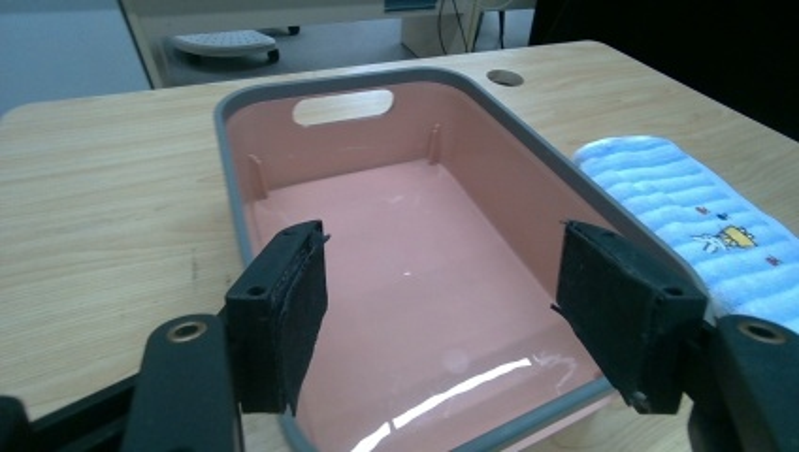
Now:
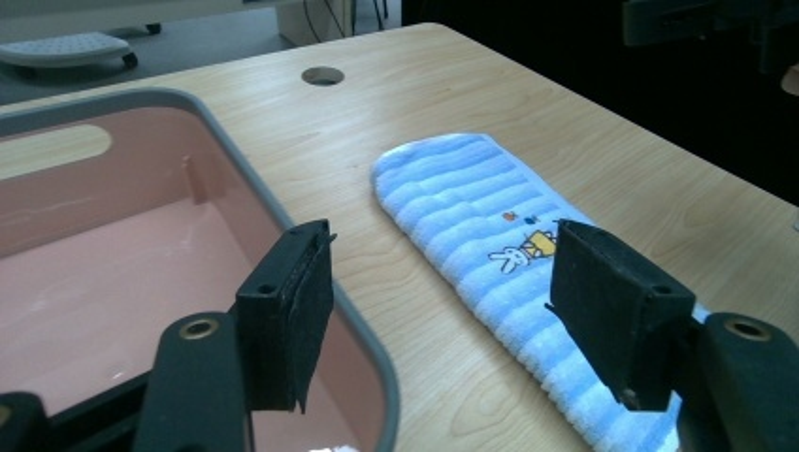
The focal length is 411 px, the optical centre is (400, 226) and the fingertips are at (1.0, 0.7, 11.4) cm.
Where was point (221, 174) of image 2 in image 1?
[468, 141]
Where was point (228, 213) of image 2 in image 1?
[461, 174]
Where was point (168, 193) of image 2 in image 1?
[410, 152]
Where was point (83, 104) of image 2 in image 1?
[388, 74]
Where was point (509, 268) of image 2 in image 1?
[711, 249]
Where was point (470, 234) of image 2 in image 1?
[673, 217]
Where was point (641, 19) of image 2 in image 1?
out of view
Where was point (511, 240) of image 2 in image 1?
[708, 228]
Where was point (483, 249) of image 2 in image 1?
[686, 231]
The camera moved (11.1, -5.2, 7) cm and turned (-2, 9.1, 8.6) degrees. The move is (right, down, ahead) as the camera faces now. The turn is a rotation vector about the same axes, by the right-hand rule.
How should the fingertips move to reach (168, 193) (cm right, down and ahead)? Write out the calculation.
Same point in image 1: (410, 152)
Lens distortion: small
With the camera's turn undone = (410, 152) rotated by (2, -9.1, -8.6) degrees = (332, 140)
Shift in x = 332 - 168 = 164 px
Pixels from centre = 332 - 400 = -68 px
Depth = (focal length * move right - pixels from centre * move ahead) / shift = (411 * 11.1 - (-68) * 7) / 164 = (4562.1 - (-476)) / 164 = 5038.1 / 164 = 30.7 cm
Right of the camera ≈ -17.5 cm
Down from the camera ≈ -2.5 cm
Offset = (right, down, depth) - fingertips = (-17.5, -2.5, 30.7) - (1.0, 0.7, 11.4) = (-18.5, -3.2, 19.3) cm
Between the fingers? no
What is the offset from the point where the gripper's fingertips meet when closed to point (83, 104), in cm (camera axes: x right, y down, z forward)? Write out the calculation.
Same point in image 1: (388, 74)
Lens distortion: small
With the camera's turn undone = (388, 74) rotated by (2, -9.1, -8.6) degrees = (297, 63)
Shift in x = 297 - 83 = 214 px
Pixels from centre = 297 - 400 = -103 px
Depth = (focal length * move right - pixels from centre * move ahead) / shift = (411 * 11.1 - (-103) * 7) / 214 = (4562.1 - (-721)) / 214 = 5283.1 / 214 = 24.7 cm
Right of the camera ≈ -19.3 cm
Down from the camera ≈ -7.4 cm
Offset = (right, down, depth) - fingertips = (-19.3, -7.4, 24.7) - (1.0, 0.7, 11.4) = (-20.3, -8.1, 13.3) cm
Between the fingers? no
